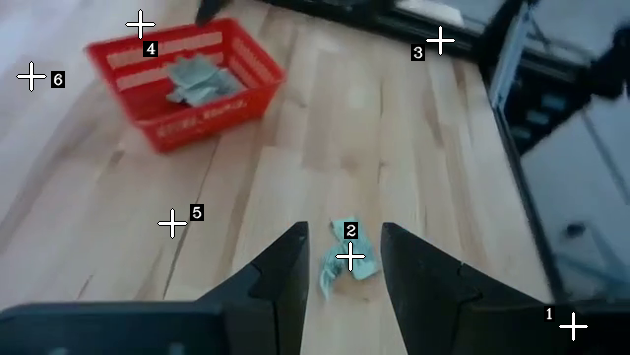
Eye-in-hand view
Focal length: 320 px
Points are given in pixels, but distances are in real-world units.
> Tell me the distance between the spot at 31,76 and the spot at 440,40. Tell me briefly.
Approximately 54.3 centimeters.
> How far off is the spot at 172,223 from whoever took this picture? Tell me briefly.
The depth is 26.9 centimeters.
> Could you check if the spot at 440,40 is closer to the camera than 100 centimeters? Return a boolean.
true
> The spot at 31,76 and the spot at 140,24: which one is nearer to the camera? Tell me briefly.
Closer: the spot at 31,76
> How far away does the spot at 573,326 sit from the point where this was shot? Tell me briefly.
Looks like 3.6 centimeters.
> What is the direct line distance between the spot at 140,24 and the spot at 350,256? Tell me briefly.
Best guess: 38.0 centimeters.
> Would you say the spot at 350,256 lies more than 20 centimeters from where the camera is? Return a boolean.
true
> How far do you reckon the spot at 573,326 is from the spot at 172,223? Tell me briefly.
It's about 27.9 centimeters.
